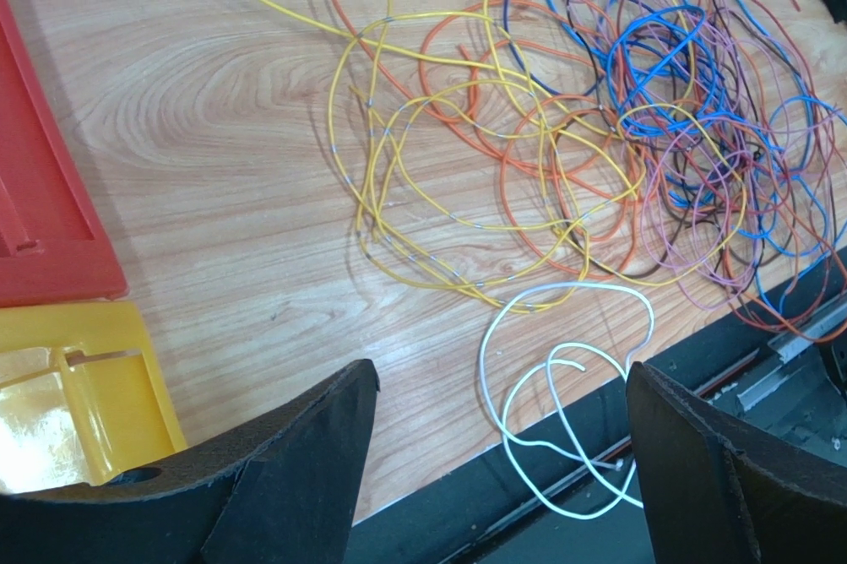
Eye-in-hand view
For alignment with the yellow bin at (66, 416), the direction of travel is left.
